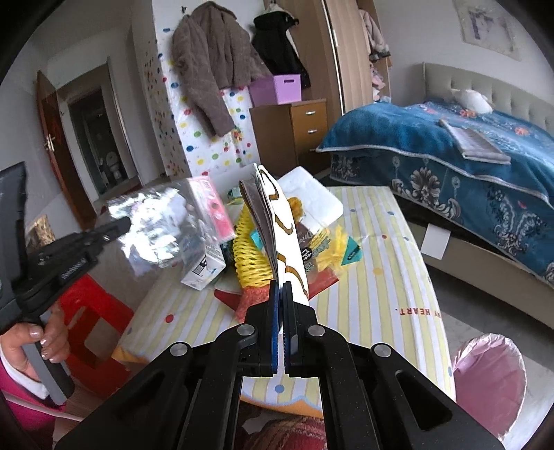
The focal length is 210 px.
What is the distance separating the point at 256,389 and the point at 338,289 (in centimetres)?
16.2

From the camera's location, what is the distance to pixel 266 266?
0.908 feet

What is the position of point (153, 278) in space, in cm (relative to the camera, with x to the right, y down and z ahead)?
(-67.4, 22.8, 98.4)

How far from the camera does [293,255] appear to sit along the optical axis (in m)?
0.13

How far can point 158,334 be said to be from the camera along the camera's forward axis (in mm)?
242

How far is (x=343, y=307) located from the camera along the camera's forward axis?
9.65 inches

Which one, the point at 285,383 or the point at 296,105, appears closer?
the point at 285,383

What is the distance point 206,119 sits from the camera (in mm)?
1252

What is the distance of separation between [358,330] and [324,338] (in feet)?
0.58

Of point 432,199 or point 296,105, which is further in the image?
point 296,105

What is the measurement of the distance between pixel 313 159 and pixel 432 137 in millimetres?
1196

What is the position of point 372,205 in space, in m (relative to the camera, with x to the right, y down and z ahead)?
(0.194, -0.065, 0.418)

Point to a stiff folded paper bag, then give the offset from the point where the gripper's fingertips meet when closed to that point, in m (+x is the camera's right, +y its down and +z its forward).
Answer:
[277, 221], offset (-0.003, -0.045, 0.004)

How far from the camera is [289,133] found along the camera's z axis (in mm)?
1332

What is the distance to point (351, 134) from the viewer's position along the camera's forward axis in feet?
1.65

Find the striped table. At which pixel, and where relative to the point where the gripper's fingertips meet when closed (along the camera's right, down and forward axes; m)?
(377, 263), offset (0.143, 0.004, 0.162)

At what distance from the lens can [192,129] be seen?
4.055 feet

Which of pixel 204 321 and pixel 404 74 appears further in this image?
pixel 404 74

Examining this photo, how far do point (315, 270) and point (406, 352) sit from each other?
0.15m
